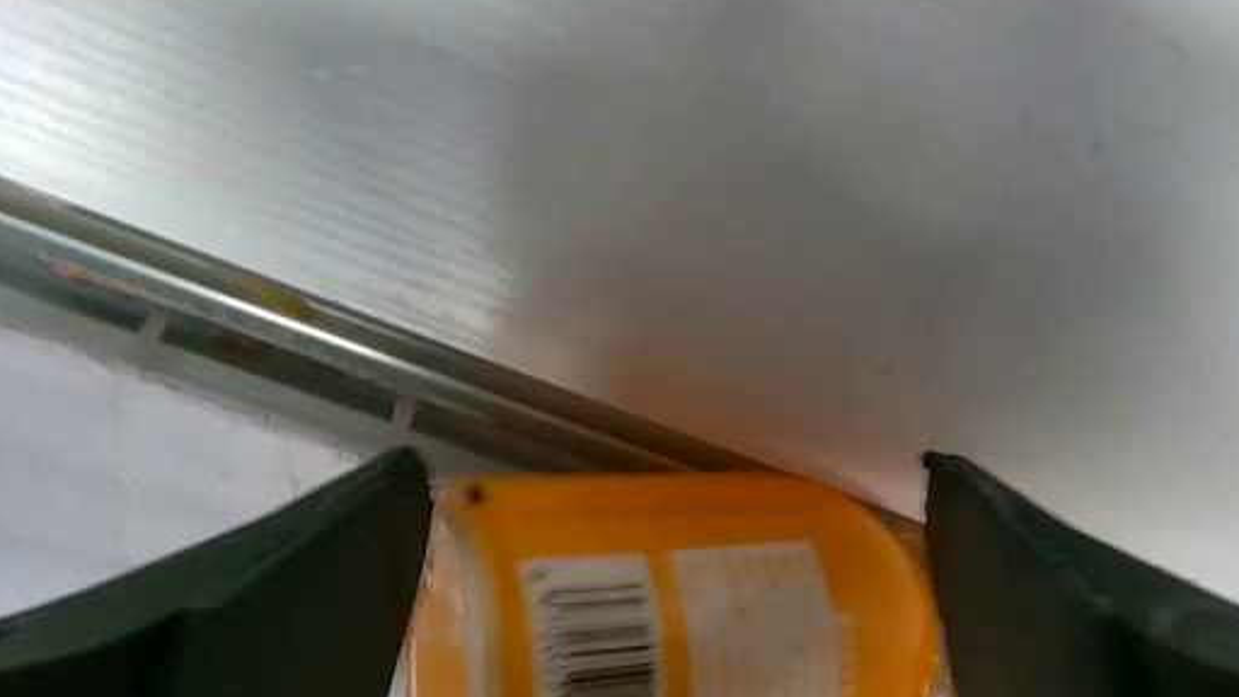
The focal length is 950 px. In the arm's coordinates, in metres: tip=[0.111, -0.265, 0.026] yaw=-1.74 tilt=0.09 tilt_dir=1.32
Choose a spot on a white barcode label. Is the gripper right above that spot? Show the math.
White barcode label: at (598, 681)
Going straight down, the gripper lands at: (686, 379)
Gap right in the image ≈ -0.008 m
Gap up in the image ≈ -0.007 m
Image right, in the arm's axes = (cos(yaw), sin(yaw)) = (cos(-1.74), sin(-1.74)) = (-0.168, -0.986)
Image up, in the arm's axes = (-sin(yaw), cos(yaw)) = (0.986, -0.168)
Move = gap right × image right + gap up × image up = -0.008 × (-0.168, -0.986) + (-0.007) × (0.986, -0.168) = (-0.006, 0.009) m
Goal = tip + move = (0.111, -0.265) + (-0.006, 0.009) = (0.105, -0.256) m
Length of the move = √((-0.006)² + 0.009²) = 0.011 m
Lined up (within 0.02 m)? 0.011 < 0.02, so yes
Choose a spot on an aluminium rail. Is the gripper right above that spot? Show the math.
Aluminium rail: at (194, 296)
Going straight down, the gripper lands at: (686, 379)
Gap right in the image ≈ -0.090 m
Gap up in the image ≈ 0.004 m
Image right, in the arm's axes = (cos(yaw), sin(yaw)) = (cos(-1.74), sin(-1.74)) = (-0.168, -0.986)
Image up, in the arm's axes = (-sin(yaw), cos(yaw)) = (0.986, -0.168)
Move = gap right × image right + gap up × image up = -0.090 × (-0.168, -0.986) + 0.004 × (0.986, -0.168) = (0.019, 0.088) m
Goal = tip + move = (0.111, -0.265) + (0.019, 0.088) = (0.130, -0.177) m
Length of the move = √(0.019² + 0.088²) = 0.090 m
Lined up (within 0.02 m)? 0.090 ≥ 0.02, so no
